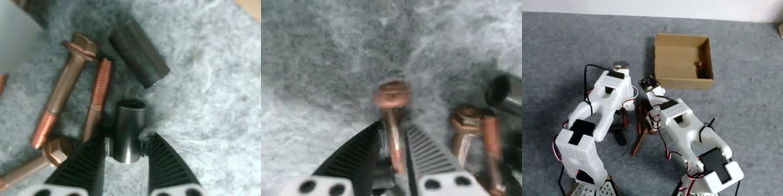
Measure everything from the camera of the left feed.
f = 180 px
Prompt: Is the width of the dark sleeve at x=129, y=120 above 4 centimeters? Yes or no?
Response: no

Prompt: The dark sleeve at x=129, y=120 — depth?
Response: 103 millimeters

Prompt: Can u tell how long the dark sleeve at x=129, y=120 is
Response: 38 millimeters

